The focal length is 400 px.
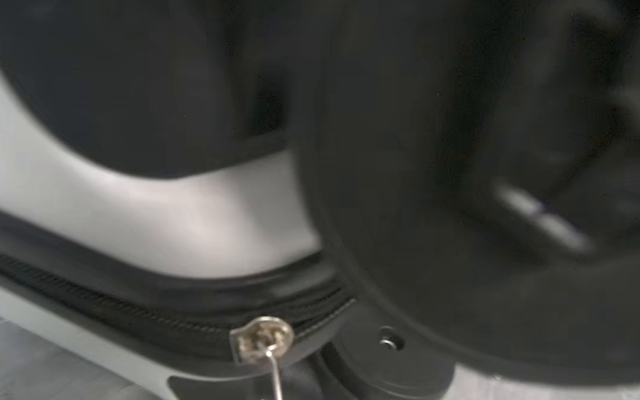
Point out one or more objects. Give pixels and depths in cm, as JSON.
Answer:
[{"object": "silver slider", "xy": [262, 338], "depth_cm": 10.8}]

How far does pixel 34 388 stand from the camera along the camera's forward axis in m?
0.180

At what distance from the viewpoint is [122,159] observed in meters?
0.068

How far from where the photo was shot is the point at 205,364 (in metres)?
0.111

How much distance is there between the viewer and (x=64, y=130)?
0.065 metres

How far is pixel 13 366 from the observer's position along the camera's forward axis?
0.186 metres

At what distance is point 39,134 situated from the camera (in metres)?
0.069

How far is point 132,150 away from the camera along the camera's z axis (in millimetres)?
66
